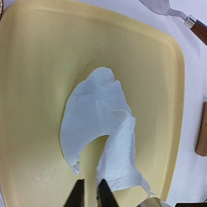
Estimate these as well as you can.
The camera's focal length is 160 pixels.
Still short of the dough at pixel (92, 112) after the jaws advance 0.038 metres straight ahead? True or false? True
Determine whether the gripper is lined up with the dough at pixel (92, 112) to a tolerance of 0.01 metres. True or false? False
